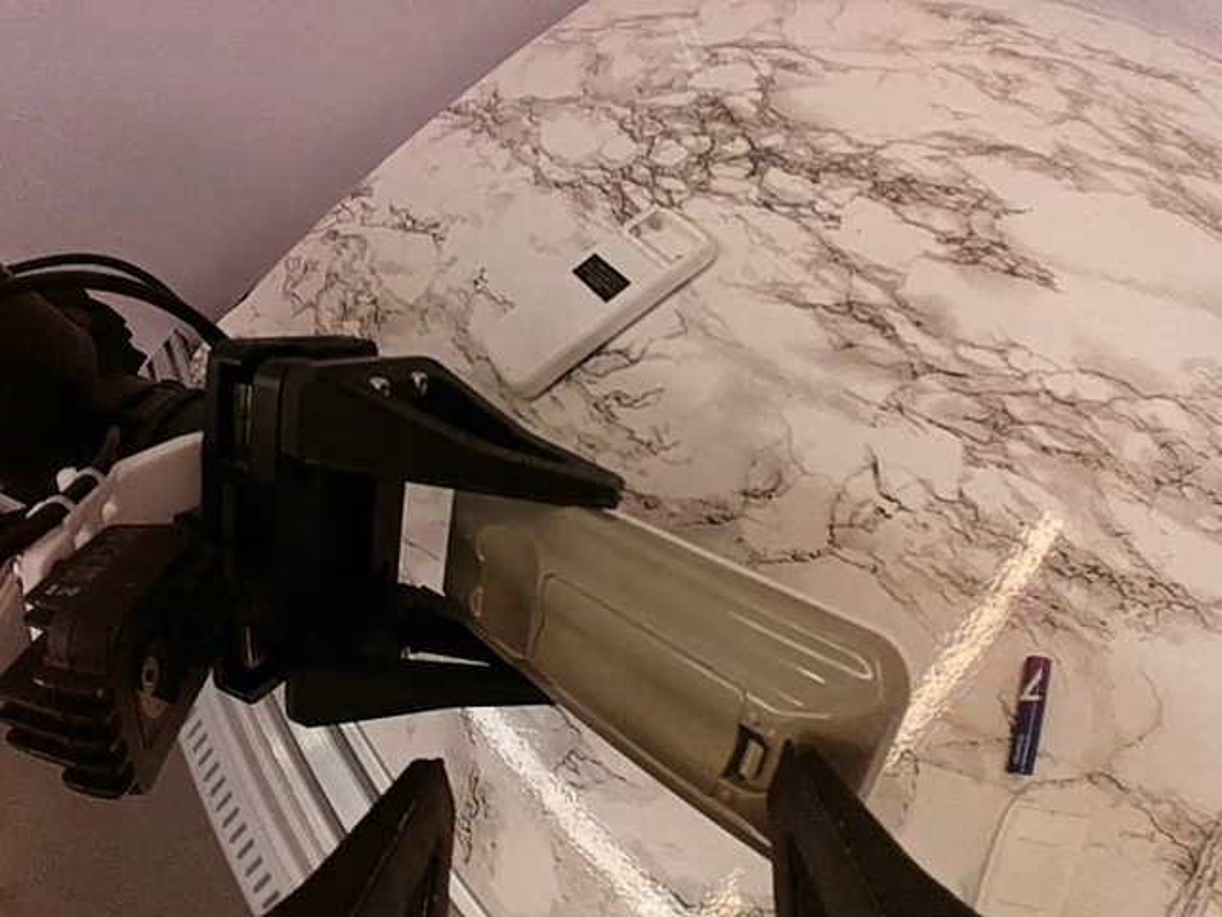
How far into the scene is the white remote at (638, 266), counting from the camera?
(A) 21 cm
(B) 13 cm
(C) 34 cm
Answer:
(C) 34 cm
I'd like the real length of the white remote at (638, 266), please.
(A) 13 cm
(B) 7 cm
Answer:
(A) 13 cm
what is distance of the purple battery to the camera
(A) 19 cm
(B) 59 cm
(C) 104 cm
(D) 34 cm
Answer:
(A) 19 cm
